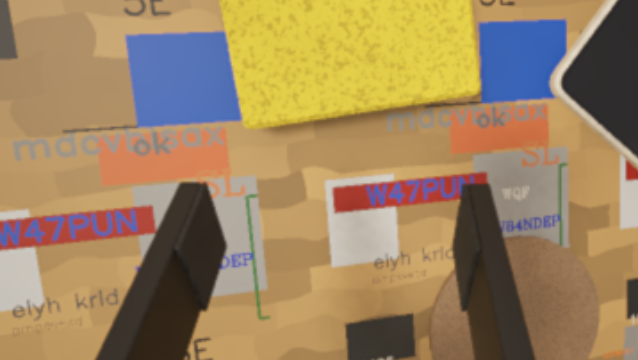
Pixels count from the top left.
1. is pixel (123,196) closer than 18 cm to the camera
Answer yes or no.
no
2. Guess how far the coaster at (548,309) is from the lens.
~24.7 cm
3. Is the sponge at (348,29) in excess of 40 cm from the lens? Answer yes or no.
no
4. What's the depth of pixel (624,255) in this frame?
~24.9 cm
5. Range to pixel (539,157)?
~23.7 cm
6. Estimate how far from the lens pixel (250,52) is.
~19.4 cm
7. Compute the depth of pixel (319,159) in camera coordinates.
~23.0 cm
